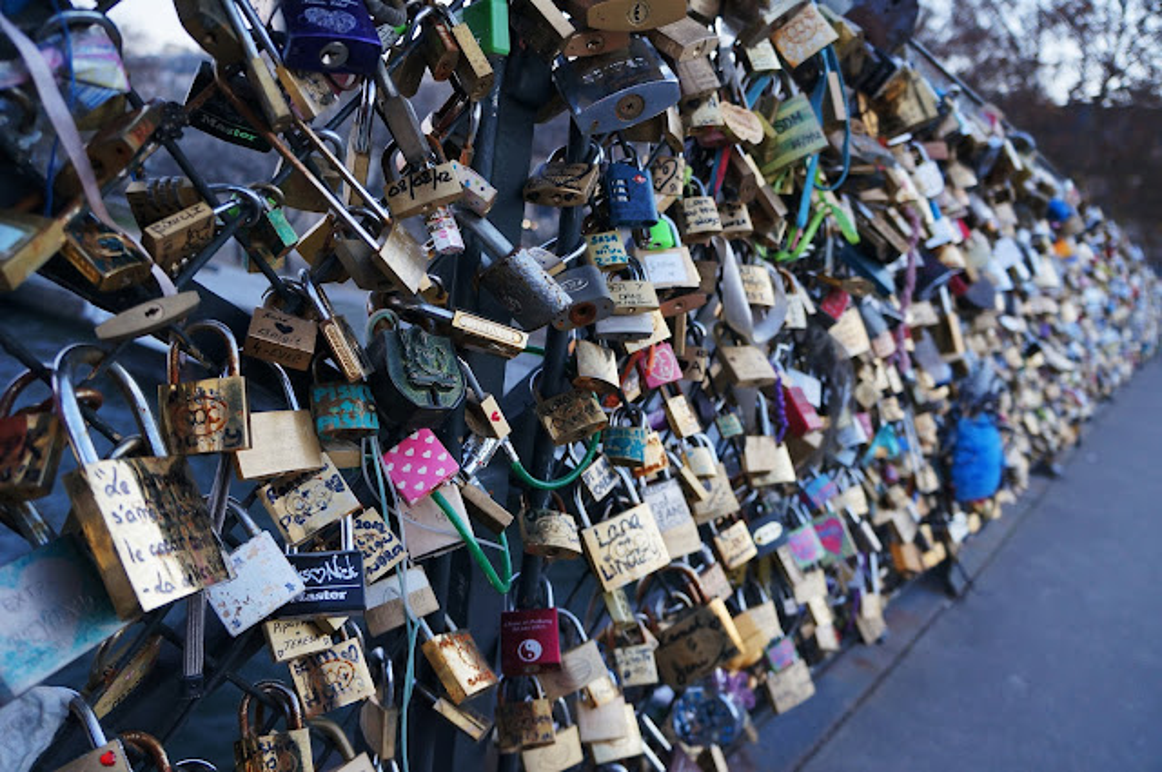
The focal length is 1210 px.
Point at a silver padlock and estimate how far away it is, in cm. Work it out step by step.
Position in the image: (616, 88)
Opposite edges: (561, 95), (676, 79)
Apparent size = √((676 − 561)² + (95 − 79)²) = 116 px
Real size ≈ 6.4 cm
Distance from the camera = focal length × real size ÷ apparent size = 1210 × 6.4 ÷ 116 = 66.8 cm
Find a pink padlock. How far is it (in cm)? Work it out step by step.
Position in the image: (418, 465)
Opposite edges: (393, 482), (443, 447)
Apparent size = √((443 − 393)² + (482 − 447)²) = 61 px
Real size ≈ 3.2 cm
Distance from the camera = focal length × real size ÷ apparent size = 1210 × 3.2 ÷ 61 = 63.5 cm
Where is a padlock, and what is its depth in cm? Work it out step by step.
Position in the image: (140, 494)
Opposite edges: (68, 349), (177, 596)
Apparent size = √((177 − 68)² + (596 − 349)²) = 270 px
Real size ≈ 10.7 cm
Distance from the camera = focal length × real size ÷ apparent size = 1210 × 10.7 ÷ 270 = 48.0 cm
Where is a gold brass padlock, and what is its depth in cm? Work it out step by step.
Position in the image: (206, 404)
Opposite edges: (200, 453), (211, 320)
Apparent size = √((211 − 200)² + (453 − 320)²) = 133 px
Real size ≈ 5.7 cm
Distance from the camera = focal length × real size ÷ apparent size = 1210 × 5.7 ÷ 133 = 51.9 cm
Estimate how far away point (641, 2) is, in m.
0.63
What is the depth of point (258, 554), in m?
0.56
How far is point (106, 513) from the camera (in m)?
0.47
